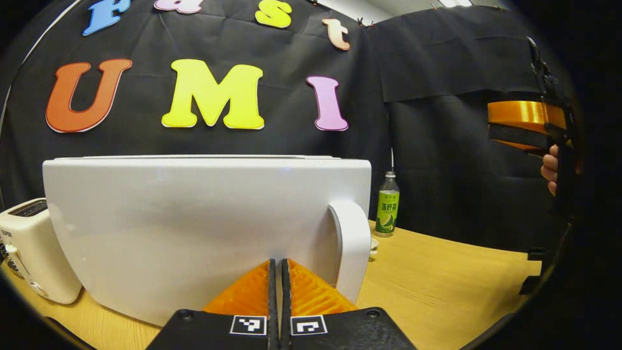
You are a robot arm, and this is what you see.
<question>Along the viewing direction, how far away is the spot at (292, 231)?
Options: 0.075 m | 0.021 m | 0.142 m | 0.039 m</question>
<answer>0.142 m</answer>
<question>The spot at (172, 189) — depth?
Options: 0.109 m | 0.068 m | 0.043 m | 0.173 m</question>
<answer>0.109 m</answer>
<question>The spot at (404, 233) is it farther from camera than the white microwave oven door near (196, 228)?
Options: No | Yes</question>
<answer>Yes</answer>
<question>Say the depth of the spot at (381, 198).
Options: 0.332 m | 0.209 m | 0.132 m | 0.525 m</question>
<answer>0.525 m</answer>
